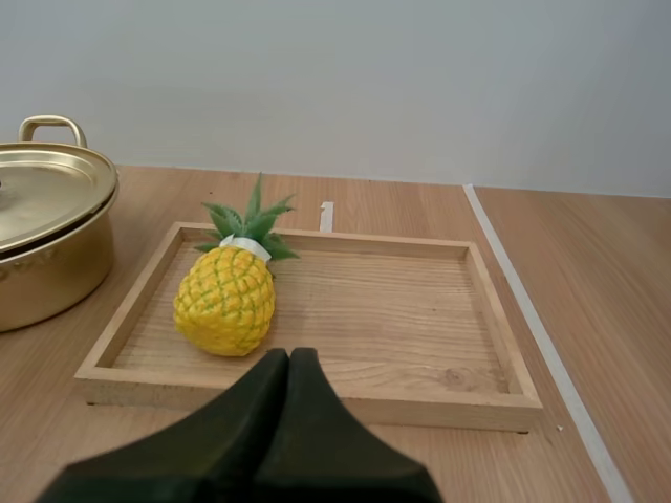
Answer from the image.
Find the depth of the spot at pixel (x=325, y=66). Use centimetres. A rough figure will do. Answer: 41 centimetres.
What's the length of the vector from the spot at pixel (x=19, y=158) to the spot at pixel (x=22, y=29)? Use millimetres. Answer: 172 millimetres.
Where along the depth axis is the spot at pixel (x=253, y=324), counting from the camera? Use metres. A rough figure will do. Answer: 0.24 metres.
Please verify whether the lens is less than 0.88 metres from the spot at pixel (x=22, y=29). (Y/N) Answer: Y.
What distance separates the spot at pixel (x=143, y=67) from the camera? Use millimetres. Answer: 416 millimetres.
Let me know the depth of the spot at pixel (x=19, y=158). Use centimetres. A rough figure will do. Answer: 32 centimetres.
